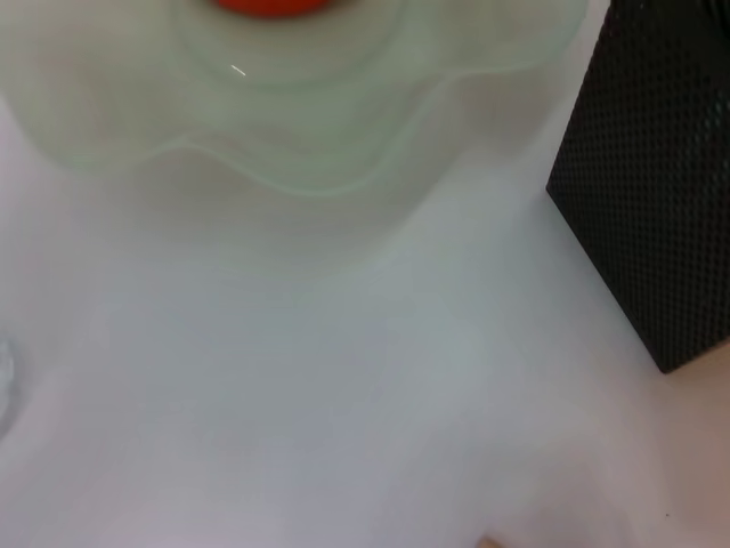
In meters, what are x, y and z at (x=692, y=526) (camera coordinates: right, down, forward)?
(0.089, 0.070, 0.195)

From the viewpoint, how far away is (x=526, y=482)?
0.202 m

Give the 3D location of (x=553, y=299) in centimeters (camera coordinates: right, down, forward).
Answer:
(5.7, 0.8, 21.9)

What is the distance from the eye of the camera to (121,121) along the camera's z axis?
251 mm

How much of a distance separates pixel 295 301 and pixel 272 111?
71 millimetres

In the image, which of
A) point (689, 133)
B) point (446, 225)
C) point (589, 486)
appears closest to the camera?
point (689, 133)

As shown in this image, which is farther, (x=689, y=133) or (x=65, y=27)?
(x=65, y=27)

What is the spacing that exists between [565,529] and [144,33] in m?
0.218

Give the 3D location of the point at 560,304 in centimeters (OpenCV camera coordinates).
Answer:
(5.9, 0.9, 21.8)

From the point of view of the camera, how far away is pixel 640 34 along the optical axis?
13.9 centimetres

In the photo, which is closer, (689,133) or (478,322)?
(689,133)

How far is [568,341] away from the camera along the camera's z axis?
0.702 feet

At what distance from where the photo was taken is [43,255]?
23.7 cm

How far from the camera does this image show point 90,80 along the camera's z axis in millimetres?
252

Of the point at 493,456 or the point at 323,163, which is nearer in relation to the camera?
the point at 493,456

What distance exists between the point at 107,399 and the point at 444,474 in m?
0.107

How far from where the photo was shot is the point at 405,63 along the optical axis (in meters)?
0.248

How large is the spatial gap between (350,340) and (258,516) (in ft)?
0.193

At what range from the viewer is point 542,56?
245mm

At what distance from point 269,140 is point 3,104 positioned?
10.1 cm

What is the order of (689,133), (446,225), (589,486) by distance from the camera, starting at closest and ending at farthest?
1. (689,133)
2. (589,486)
3. (446,225)

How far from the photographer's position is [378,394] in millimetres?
213

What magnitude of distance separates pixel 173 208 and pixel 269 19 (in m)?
0.078
